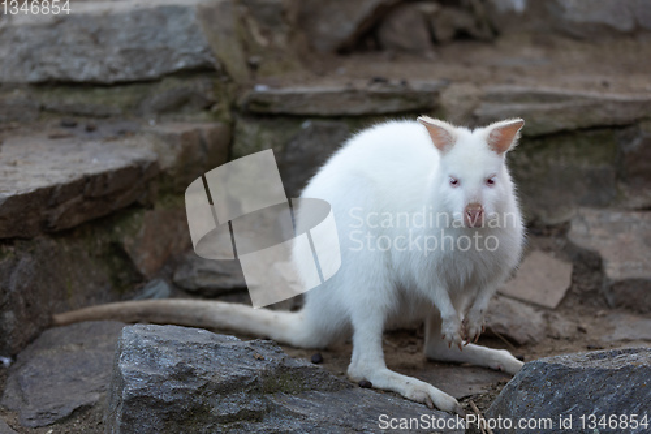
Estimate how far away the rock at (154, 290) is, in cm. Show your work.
Endpoints: (133, 297), (170, 295)
Physical span ≈ 19.7 cm
Span in pixels = √((170 − 133)² + (297 − 295)²) = 37 px
Focal length ≈ 710 px
Distance from the camera = focal length × physical span / span in pixels = 710 × 19.7 / 37 = 378.0 cm
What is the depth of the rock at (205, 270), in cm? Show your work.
Endpoints: (174, 271), (246, 287)
Physical span ≈ 39.7 cm
Span in pixels = √((246 − 174)² + (287 − 271)²) = 74 px
Distance from the camera = focal length × physical span / span in pixels = 710 × 39.7 / 74 = 380.9 cm
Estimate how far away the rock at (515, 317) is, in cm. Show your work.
Endpoints: (487, 310), (545, 333)
Physical span ≈ 30.2 cm
Span in pixels = √((545 − 487)² + (333 − 310)²) = 62 px
Distance from the camera = focal length × physical span / span in pixels = 710 × 30.2 / 62 = 345.8 cm
